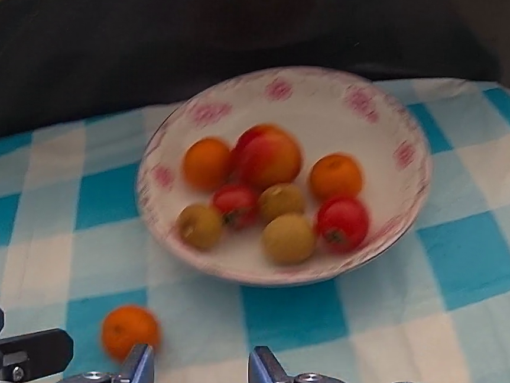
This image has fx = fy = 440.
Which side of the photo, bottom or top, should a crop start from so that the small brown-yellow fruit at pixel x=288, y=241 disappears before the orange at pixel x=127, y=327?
top
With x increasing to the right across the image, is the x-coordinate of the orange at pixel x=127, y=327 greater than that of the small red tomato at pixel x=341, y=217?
no
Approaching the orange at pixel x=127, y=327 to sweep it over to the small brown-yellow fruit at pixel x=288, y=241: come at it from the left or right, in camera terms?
left
